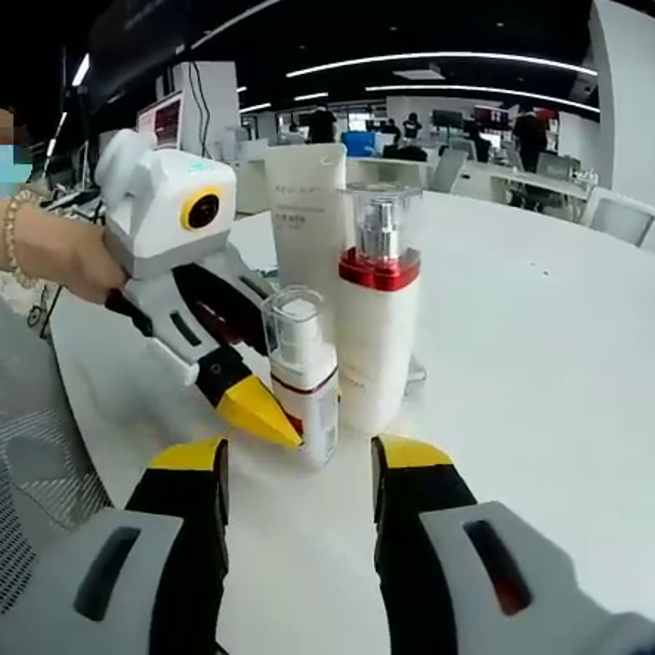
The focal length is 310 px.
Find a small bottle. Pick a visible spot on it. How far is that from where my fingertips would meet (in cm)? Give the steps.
Where the fingertips would meet: at (325, 430), depth ≈ 12.8 cm
Small bottle: at (305, 368), depth ≈ 14.2 cm
Forward = object depth - fingertip depth = 14.2 - 12.8 = 1.4 cm
Right of the fingertips ≈ -0.9 cm
Down from the fingertips ≈ -2.5 cm
Distance = sqrt(forward^2 + right^2 + down^2) = sqrt(1.4^2 + (-0.9)^2 + (-2.5)^2) = 3.0 cm
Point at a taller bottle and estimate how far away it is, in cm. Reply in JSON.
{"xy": [380, 309], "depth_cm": 15.3}
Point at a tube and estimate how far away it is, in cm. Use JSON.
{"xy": [306, 212], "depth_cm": 17.7}
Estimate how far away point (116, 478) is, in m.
0.18
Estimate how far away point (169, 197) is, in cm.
14.3
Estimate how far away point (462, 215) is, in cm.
72.8
